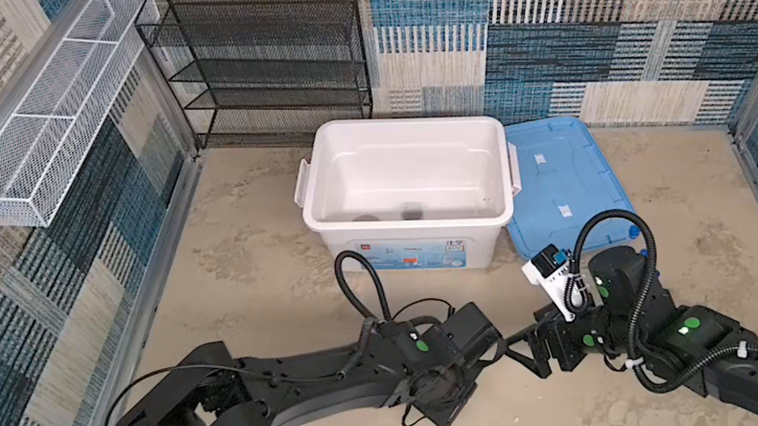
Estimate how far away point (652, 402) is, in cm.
87.0
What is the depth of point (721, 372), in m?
0.552
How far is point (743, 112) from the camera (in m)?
1.240
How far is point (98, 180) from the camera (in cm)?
94.3
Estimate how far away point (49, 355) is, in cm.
81.3
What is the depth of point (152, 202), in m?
1.118
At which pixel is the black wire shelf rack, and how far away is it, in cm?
(245, 60), 112.2 cm
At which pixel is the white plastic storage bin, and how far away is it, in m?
(390, 192), 1.120 m
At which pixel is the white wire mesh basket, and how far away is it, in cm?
(27, 173), 71.7 cm
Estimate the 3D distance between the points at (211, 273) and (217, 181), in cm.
23.1
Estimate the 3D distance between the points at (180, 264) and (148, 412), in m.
0.634
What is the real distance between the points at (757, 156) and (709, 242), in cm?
30.6
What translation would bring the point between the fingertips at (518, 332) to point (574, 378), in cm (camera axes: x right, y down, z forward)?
5.7, 3.5, -9.1
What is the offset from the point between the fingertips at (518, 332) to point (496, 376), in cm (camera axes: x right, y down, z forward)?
-2.2, 9.8, 11.3
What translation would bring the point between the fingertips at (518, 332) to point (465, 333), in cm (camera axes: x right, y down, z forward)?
-7.9, -3.1, -13.4
